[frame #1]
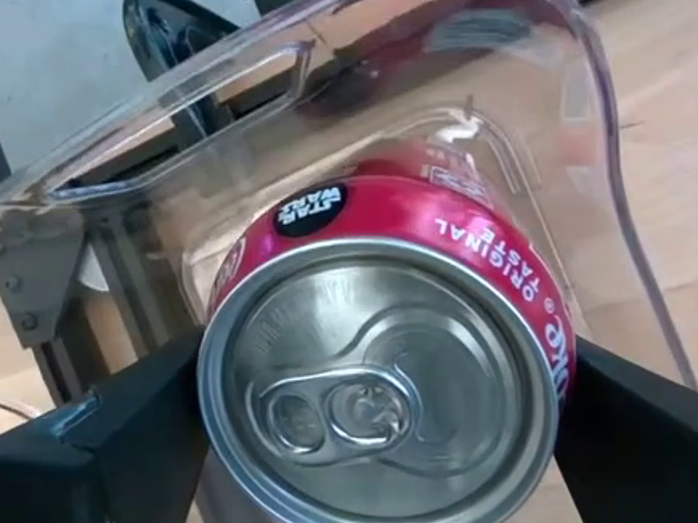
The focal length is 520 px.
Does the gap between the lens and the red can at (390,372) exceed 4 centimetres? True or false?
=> True.
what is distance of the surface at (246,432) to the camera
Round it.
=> Approximately 8 centimetres.
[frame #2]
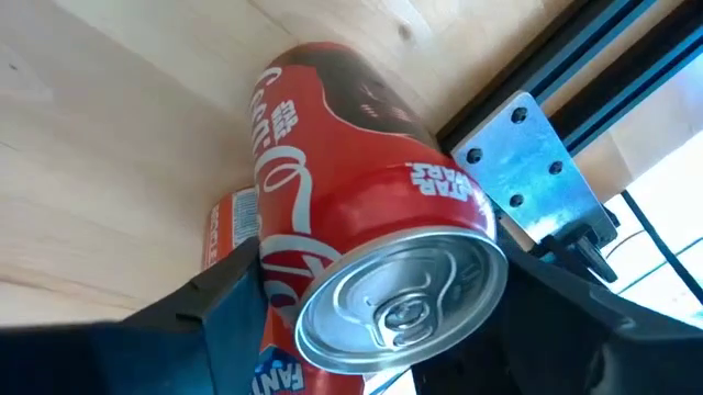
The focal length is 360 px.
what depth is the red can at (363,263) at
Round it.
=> Approximately 8 centimetres.
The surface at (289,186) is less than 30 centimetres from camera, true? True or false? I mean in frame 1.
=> True.
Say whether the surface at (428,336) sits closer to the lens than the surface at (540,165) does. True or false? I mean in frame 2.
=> True.
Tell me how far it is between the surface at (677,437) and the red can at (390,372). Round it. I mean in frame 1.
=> Approximately 4 centimetres.
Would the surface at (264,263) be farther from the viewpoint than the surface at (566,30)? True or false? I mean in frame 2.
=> False.
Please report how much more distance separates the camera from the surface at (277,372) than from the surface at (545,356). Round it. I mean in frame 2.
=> Approximately 4 centimetres.
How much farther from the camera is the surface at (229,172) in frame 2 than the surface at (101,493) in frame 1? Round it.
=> 13 centimetres.
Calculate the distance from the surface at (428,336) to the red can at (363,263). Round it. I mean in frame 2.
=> Approximately 4 centimetres.
